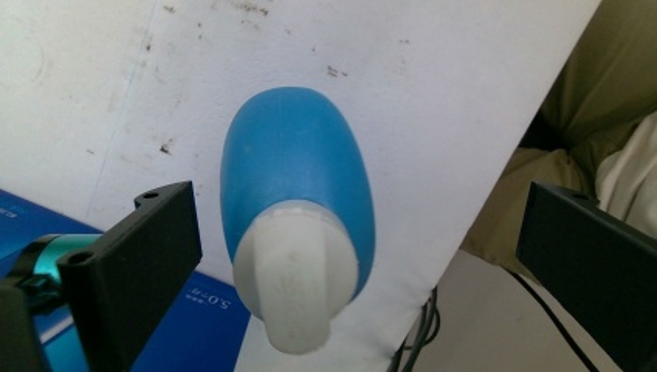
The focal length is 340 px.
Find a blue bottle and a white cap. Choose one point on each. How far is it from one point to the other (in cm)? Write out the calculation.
Blue bottle: at (298, 211), depth ≈ 8.8 cm
White cap: at (295, 267), depth ≈ 8.1 cm
Difference in the image plane ≈ 1.3 cm
Depth difference = 8.8 - 8.1 = 0.7 cm
Total distance = √(difference in the image plane² + depth difference²) = √(1.3² + 0.7²) = 1.5 cm
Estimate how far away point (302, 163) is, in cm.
10.2
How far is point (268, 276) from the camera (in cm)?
8.2
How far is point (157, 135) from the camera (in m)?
0.26
